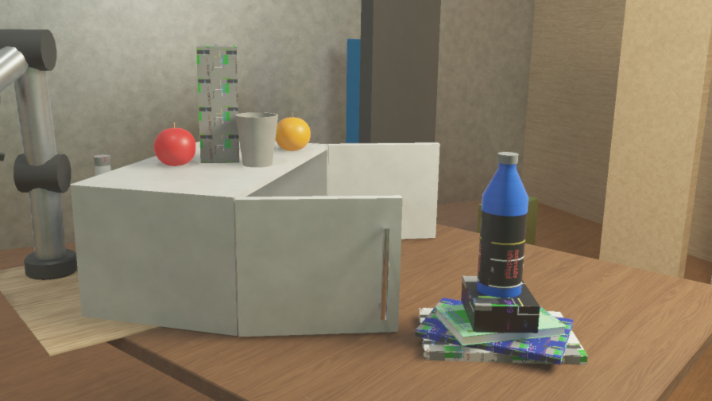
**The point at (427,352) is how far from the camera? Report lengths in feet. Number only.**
3.4

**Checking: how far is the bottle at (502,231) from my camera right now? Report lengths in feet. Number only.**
3.4

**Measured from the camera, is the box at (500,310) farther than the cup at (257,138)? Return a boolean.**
false

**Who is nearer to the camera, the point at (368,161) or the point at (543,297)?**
point at (543,297)

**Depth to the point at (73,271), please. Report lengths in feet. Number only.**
4.5

